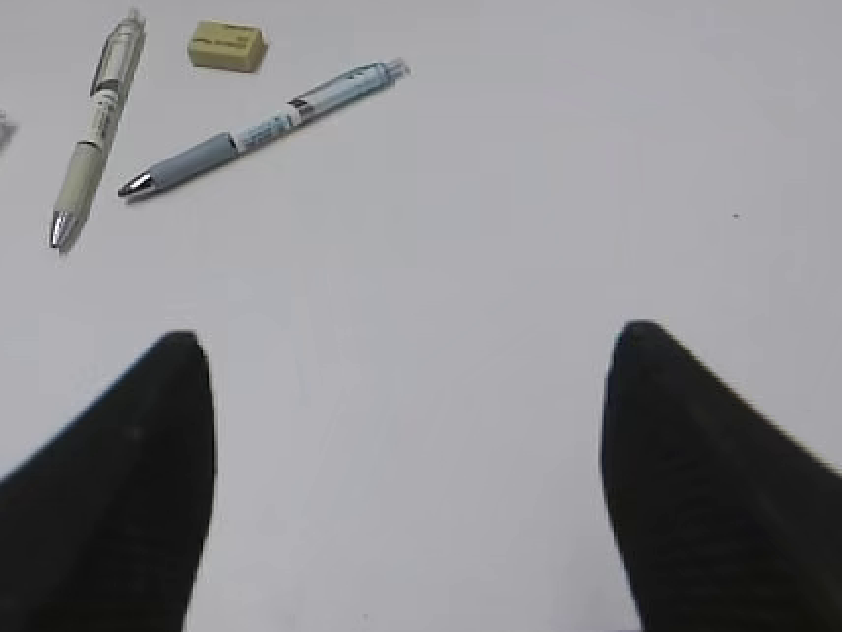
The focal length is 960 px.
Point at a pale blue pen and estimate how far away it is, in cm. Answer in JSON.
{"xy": [359, 83], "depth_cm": 44.8}
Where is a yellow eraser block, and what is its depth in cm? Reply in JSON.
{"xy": [235, 48], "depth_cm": 46.2}
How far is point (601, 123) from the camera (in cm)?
43.5
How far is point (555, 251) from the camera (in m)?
0.394
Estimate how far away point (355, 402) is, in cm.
35.8
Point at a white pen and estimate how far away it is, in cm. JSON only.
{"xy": [109, 93], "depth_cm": 45.0}
